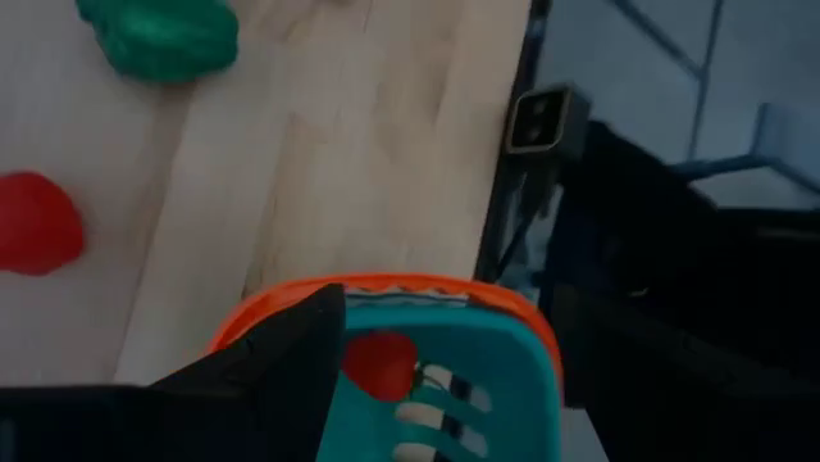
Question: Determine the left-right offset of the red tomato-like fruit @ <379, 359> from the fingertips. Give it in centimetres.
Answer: Best guess: 2.9 centimetres to the left.

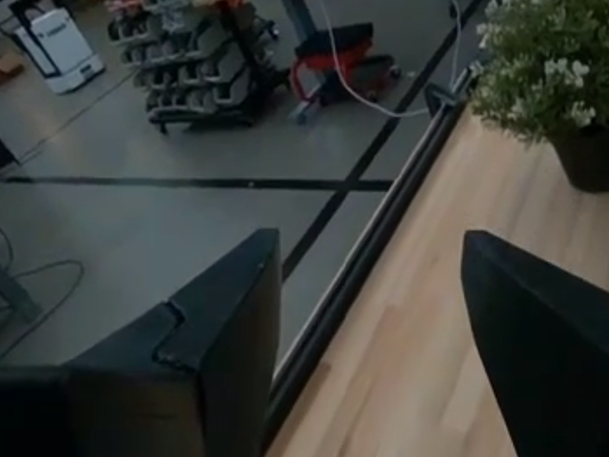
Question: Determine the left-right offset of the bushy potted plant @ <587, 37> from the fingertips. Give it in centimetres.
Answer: Best guess: 20.5 centimetres to the right.

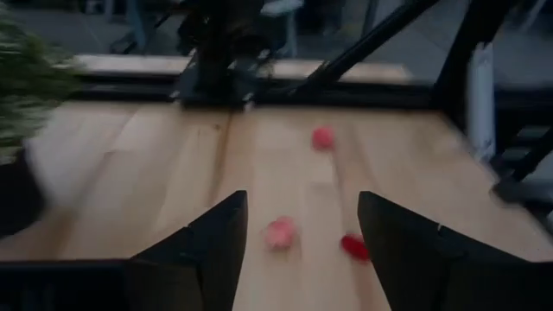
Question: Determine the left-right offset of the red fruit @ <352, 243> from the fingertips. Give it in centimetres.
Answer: Best guess: 5.7 centimetres to the right.

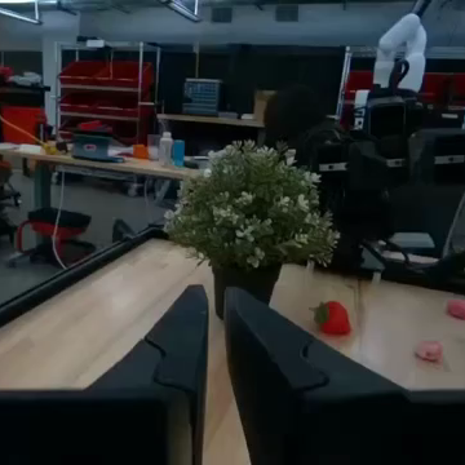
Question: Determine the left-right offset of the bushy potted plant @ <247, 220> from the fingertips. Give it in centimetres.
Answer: Best guess: 6.9 centimetres to the right.

